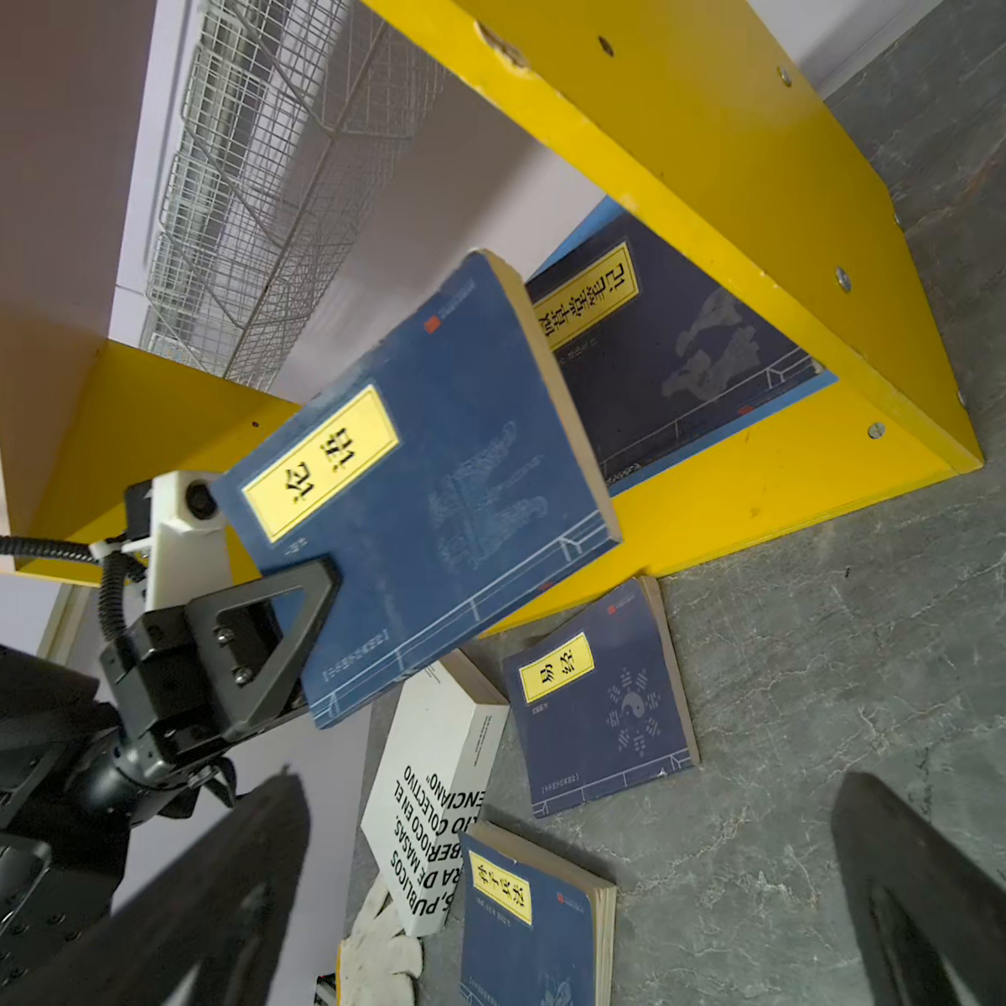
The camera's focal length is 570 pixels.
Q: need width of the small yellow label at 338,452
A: roughly 1.2 inches
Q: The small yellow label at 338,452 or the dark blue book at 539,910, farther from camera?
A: the dark blue book
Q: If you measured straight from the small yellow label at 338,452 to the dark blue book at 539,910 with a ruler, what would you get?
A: roughly 15.0 inches
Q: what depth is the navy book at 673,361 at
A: roughly 10.7 inches
